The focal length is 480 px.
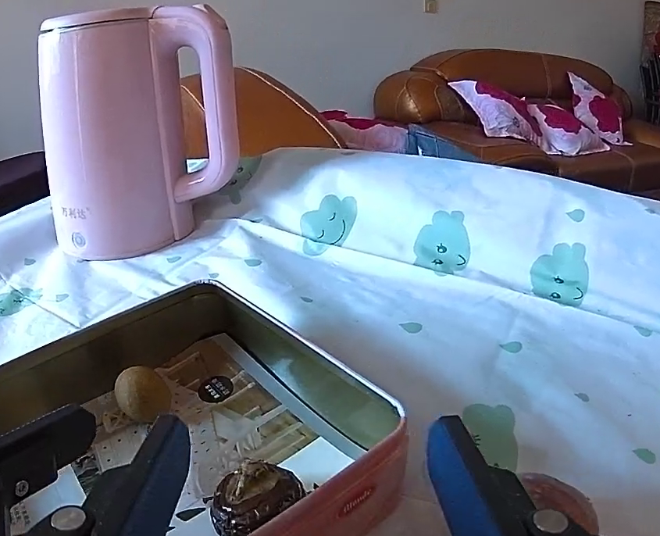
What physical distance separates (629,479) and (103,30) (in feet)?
1.466

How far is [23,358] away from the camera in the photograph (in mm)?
198

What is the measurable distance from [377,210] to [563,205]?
149 millimetres

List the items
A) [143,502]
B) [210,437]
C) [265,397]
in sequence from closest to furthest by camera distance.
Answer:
[143,502] → [210,437] → [265,397]

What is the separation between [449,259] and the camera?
358 mm

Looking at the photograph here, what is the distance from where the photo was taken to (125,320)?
232mm

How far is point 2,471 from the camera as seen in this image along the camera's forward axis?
9.6cm

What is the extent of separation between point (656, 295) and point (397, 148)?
1212 mm

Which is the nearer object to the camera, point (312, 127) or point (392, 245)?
point (392, 245)

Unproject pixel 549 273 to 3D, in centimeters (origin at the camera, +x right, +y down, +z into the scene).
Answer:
(15.8, 0.2, 32.0)

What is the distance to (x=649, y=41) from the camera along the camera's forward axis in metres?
3.095

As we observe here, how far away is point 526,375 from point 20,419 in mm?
277

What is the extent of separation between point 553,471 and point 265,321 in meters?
0.154

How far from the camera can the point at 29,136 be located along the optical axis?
1.827 metres

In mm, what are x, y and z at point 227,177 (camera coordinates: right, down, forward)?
(-86, -77, 395)

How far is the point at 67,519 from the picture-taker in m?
0.067

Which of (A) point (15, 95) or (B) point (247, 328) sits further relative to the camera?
(A) point (15, 95)

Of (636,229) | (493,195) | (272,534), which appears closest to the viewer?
(272,534)

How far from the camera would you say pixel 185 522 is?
0.172 metres

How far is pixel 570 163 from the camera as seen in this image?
6.657 feet

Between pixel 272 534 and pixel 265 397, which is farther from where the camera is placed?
pixel 265 397

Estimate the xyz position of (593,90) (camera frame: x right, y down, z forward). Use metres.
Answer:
(1.684, -1.154, 2.588)

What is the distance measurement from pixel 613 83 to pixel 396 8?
5.819 ft
